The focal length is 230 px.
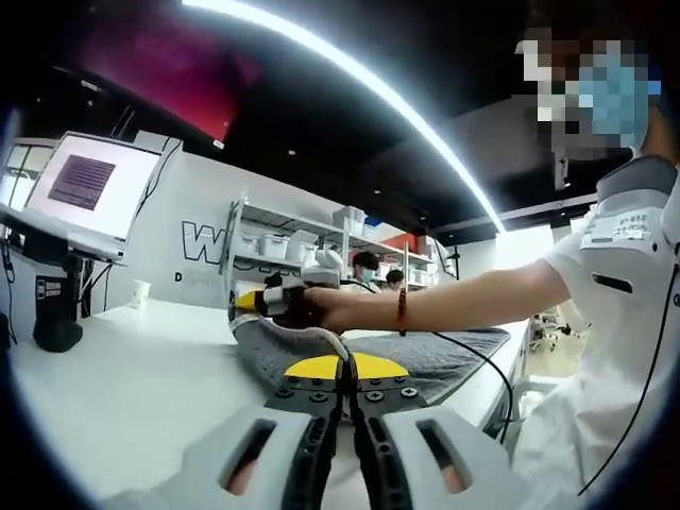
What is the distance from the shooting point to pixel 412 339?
1.769ft

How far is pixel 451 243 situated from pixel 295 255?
4.57 m

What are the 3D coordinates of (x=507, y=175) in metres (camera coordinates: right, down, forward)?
(2.953, -1.416, 3.073)

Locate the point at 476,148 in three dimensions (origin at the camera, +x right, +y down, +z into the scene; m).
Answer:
(1.983, -1.583, 2.649)

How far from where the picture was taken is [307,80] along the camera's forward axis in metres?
1.83

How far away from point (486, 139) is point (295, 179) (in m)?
2.99

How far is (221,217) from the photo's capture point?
260.7 centimetres

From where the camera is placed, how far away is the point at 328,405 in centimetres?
6.7

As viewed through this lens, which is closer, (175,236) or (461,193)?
(175,236)

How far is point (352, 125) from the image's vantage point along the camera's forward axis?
250.3 cm

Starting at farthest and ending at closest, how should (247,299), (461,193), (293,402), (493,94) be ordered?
(461,193)
(493,94)
(247,299)
(293,402)

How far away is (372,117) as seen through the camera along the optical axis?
2.35 meters

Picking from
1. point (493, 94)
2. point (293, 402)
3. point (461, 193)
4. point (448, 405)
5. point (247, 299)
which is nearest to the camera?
point (293, 402)

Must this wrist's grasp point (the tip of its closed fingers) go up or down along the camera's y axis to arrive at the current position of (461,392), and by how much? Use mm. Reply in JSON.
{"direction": "down", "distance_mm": 102}

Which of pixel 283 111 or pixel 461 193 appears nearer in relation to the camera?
pixel 283 111

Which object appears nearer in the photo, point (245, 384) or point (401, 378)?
point (401, 378)

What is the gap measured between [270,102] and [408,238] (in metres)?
4.23

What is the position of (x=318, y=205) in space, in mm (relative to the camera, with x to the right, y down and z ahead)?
(-432, -832, 3757)

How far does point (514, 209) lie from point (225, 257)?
578.6cm

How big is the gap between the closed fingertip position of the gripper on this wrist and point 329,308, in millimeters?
200

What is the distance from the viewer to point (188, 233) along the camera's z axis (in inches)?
89.79

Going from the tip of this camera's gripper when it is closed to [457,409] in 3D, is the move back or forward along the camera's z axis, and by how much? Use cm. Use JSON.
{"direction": "forward", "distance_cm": 2.7}

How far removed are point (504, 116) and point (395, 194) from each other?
244.2 centimetres

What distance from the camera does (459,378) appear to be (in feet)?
0.71

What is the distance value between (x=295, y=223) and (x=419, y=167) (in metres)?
2.08

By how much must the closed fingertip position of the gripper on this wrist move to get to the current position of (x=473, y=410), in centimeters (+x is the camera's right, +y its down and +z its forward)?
(12.1, 9.2, 1.7)

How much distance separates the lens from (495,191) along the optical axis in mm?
3623
